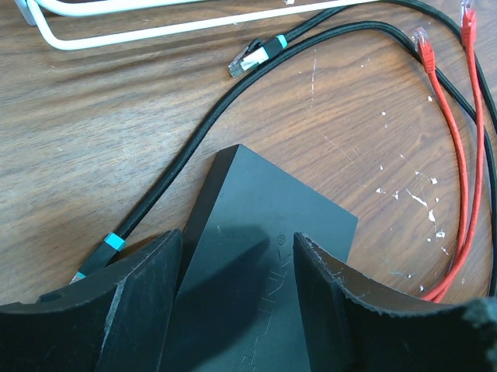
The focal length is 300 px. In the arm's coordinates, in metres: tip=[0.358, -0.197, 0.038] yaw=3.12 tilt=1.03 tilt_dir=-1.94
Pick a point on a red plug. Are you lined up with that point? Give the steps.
Red plug: pixel (422, 43)
Where the gripper would land if it went straight down: (236, 238)
Error right in the picture: about 0.197 m
Error up in the picture: about 0.171 m
Picture right, in the arm's axes = (cos(yaw), sin(yaw)) = (cos(3.12), sin(3.12)) = (-1.000, 0.022)
Picture up, in the arm's axes = (-sin(yaw), cos(yaw)) = (-0.022, -1.000)
Move = error right * picture right + error up * picture up = 0.197 * (-1.000, 0.022) + 0.171 * (-0.022, -1.000) = (-0.201, -0.167) m
Target = tip + move = (0.358, -0.197) + (-0.201, -0.167) = (0.157, -0.364) m
Distance to move = sqrt((-0.201)^2 + (-0.167)^2) = 0.261 m
Lined up (within 0.02 m)? 0.261 >= 0.02, so no
